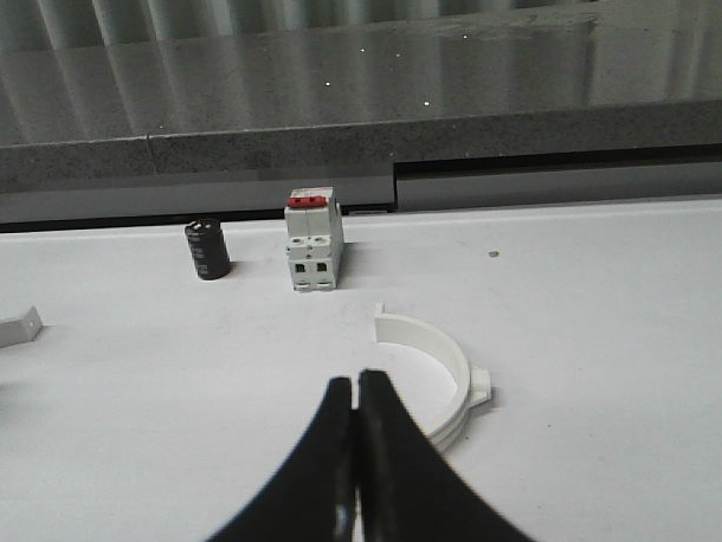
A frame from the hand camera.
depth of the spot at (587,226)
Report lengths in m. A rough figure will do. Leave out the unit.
0.52

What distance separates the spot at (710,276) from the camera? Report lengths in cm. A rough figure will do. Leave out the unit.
44

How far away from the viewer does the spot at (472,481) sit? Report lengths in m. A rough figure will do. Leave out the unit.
0.30

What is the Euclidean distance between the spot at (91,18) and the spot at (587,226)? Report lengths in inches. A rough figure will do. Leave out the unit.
39

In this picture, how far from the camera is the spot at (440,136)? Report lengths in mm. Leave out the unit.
522

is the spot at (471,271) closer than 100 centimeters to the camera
Yes.

